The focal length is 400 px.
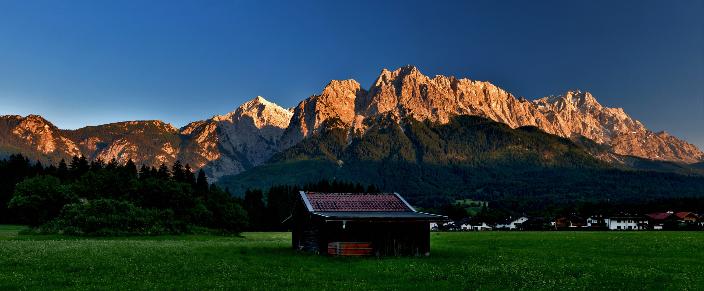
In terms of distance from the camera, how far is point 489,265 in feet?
81.4

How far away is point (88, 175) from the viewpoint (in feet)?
245

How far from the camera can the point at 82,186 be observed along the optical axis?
2857 inches

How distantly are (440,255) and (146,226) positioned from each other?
47.9 m

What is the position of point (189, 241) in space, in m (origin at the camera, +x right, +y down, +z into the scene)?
(-20.18, 11.83, 50.19)

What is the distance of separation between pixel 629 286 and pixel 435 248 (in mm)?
24761

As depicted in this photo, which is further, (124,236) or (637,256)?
(124,236)

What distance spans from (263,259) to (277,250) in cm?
817

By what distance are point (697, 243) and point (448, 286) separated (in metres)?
38.6

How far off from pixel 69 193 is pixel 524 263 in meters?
73.5

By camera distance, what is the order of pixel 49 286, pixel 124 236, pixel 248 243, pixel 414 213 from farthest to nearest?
1. pixel 124 236
2. pixel 248 243
3. pixel 414 213
4. pixel 49 286

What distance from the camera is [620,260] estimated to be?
26.9 m

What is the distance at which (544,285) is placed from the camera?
1798 centimetres

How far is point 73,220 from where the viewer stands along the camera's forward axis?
184ft

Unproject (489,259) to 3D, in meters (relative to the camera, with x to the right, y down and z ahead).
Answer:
(9.59, 7.98, 28.28)

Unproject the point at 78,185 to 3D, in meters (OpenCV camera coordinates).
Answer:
(-48.84, 7.19, 72.31)

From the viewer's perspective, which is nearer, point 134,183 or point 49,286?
point 49,286

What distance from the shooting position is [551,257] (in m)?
29.6

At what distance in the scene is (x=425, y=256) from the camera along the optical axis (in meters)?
31.1

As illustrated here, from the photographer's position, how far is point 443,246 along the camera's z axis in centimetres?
4469

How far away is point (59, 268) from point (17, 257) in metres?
6.01

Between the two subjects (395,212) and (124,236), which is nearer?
(395,212)

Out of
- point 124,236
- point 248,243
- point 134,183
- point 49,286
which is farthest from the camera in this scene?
point 134,183
